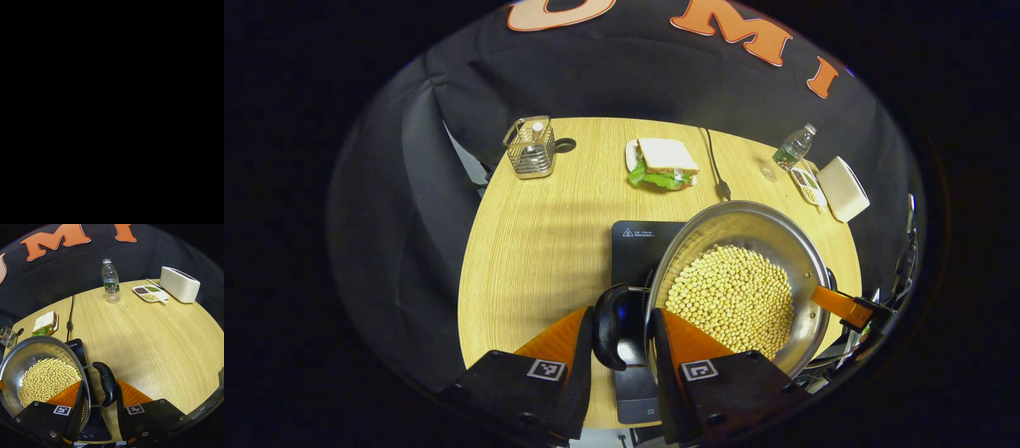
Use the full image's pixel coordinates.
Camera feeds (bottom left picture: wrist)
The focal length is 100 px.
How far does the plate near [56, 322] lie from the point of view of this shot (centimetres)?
~36.8cm.
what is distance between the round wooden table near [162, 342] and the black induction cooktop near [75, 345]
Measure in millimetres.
~257mm.
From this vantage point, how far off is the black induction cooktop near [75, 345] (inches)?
~9.6in.
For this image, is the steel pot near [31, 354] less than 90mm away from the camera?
Nope.
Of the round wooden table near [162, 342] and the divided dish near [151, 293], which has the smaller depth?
The round wooden table.
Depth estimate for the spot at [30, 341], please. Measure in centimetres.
~16.9cm.
